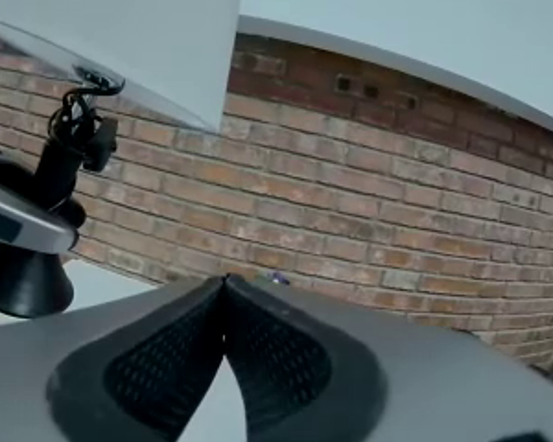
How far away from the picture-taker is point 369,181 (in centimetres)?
69.7

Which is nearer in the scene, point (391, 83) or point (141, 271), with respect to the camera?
point (391, 83)

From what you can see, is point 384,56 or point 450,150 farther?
point 450,150

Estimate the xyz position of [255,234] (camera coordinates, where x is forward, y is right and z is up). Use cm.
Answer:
(70.2, -5.1, -3.5)

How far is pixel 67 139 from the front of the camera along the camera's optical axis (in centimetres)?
17.1

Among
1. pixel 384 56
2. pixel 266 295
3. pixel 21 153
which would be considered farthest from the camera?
pixel 21 153

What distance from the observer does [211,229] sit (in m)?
0.690

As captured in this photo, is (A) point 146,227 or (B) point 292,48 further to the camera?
(A) point 146,227

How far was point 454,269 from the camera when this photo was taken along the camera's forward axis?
0.787 m

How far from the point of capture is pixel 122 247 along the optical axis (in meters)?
0.683

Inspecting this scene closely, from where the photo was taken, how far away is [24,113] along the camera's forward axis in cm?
56.4

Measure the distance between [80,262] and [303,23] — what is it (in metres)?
0.819

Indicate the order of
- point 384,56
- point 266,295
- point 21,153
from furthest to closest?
point 21,153
point 384,56
point 266,295

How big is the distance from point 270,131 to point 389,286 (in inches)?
20.63

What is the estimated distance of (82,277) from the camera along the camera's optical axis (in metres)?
0.622

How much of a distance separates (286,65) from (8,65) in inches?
33.74

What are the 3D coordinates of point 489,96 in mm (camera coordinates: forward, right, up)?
(591, 559, 274)

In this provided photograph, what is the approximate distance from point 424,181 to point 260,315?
0.743 m

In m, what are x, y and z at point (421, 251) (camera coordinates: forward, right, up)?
(0.759, 0.392, -0.096)

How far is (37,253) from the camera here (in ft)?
0.586

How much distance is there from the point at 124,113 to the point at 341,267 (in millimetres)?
687

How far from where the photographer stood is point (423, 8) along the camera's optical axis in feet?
1.544

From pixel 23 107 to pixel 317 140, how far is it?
0.849m
